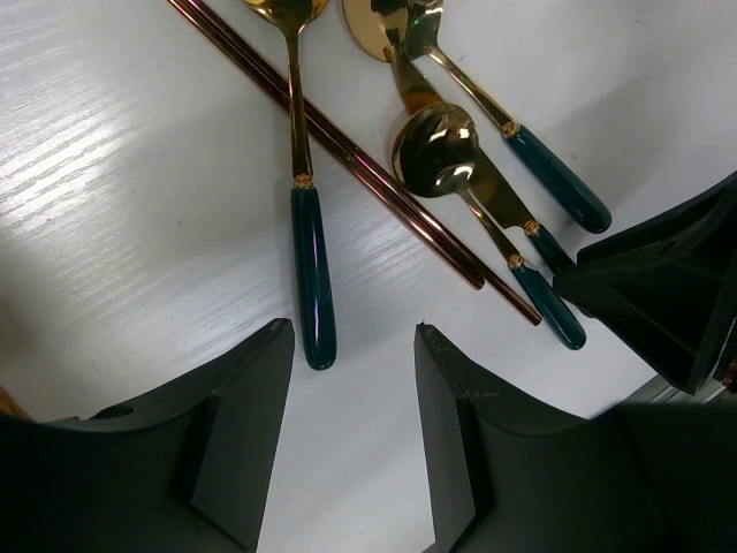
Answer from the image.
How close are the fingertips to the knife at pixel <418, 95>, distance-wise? 4.2 inches
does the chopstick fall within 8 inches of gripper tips Yep
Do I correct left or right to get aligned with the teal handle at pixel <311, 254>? Left
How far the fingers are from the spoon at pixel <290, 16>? 4.4 inches
